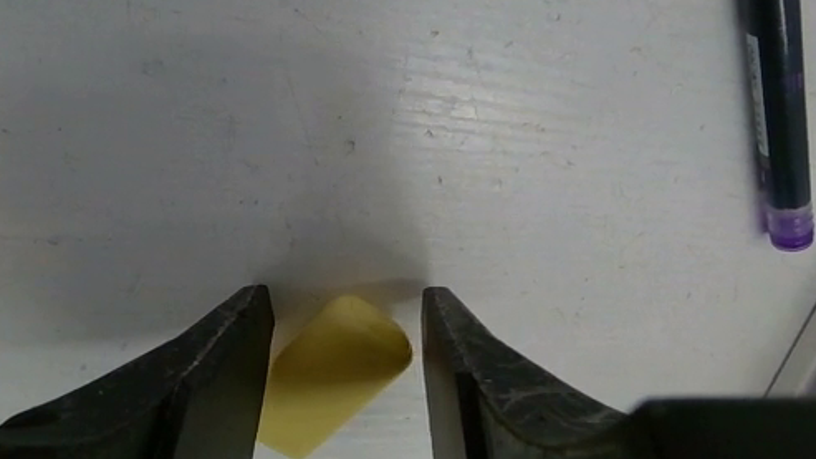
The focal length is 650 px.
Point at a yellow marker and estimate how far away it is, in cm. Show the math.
Pixel: (351, 348)
Edge pixels: (261, 441), (385, 316)
Size in pixels = sqrt((385 - 261)^2 + (441 - 316)^2) = 176 px
Actual size: about 4.2 cm
Distance = focal length * actual size / size in pixels = 650 * 4.2 / 176 = 15.5 cm
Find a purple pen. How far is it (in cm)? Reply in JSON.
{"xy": [770, 95], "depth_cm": 13.6}
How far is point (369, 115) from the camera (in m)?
0.13
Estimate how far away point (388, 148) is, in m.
0.14
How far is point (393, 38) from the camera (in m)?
0.13
